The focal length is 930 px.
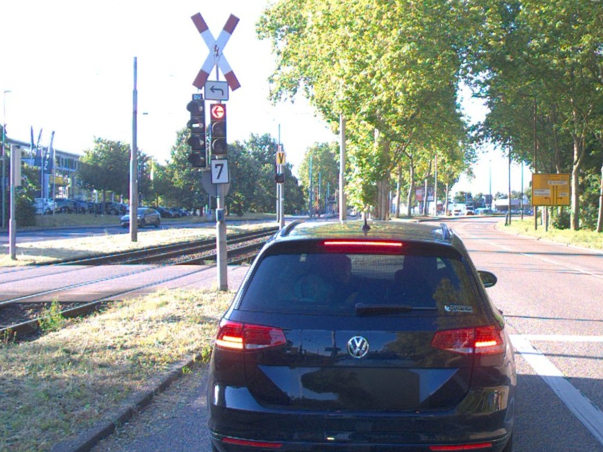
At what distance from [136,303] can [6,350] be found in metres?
4.81

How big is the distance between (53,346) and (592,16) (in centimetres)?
3984

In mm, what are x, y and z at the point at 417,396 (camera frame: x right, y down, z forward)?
(586, 821, 4668)

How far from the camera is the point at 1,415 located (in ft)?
21.0

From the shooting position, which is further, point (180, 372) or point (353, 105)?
point (353, 105)

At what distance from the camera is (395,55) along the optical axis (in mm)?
33883

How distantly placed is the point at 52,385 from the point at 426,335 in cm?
402

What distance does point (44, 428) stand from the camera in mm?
6290

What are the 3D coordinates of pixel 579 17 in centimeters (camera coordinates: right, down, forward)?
(1516, -1089, 4936)

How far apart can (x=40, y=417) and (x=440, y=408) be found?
3.25 metres

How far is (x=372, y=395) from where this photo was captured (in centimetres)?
471

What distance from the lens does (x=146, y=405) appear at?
288 inches

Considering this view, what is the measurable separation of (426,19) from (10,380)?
28.8 m

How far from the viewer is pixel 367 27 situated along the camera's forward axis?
35.4m

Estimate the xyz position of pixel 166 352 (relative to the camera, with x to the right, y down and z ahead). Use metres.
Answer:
(-1.33, 1.20, 9.44)

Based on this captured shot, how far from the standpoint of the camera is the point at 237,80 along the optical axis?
15663mm

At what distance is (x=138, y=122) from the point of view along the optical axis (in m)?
43.6

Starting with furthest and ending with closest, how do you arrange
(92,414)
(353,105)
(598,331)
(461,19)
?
1. (353,105)
2. (461,19)
3. (598,331)
4. (92,414)

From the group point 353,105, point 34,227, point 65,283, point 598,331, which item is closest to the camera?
point 598,331

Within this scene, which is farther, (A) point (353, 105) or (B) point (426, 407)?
(A) point (353, 105)

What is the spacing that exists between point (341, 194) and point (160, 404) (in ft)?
116

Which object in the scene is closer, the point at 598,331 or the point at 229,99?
the point at 598,331

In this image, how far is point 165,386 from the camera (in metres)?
7.91
